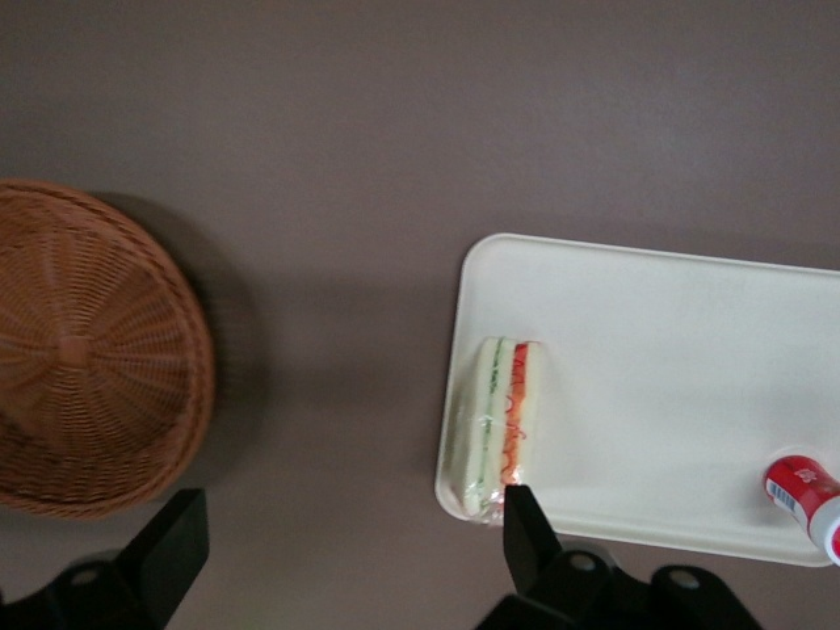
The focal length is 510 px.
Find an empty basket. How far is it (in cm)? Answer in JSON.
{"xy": [91, 366], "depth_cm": 46.5}
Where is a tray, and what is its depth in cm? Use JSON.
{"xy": [655, 379], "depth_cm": 43.8}
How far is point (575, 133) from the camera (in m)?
0.400
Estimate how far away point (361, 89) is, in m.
0.406
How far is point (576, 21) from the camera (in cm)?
38.3
